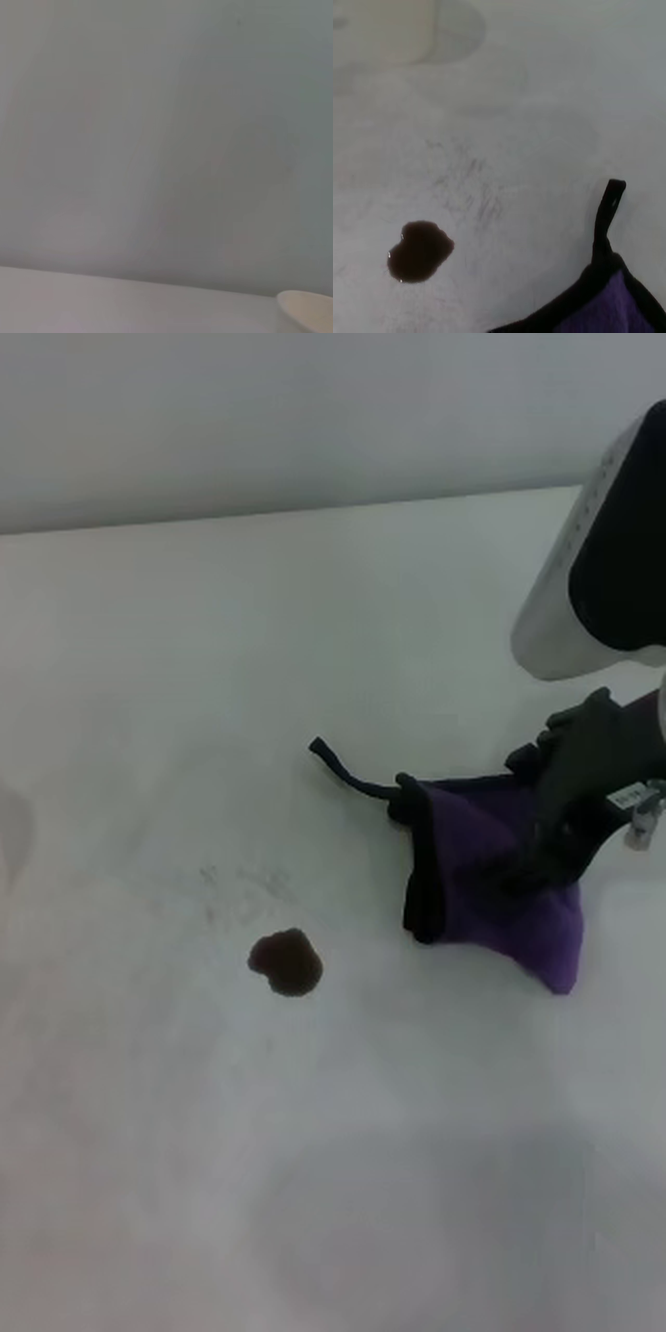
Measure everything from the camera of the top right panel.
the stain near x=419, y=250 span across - 3.5 centimeters
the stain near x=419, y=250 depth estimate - 23.5 centimeters
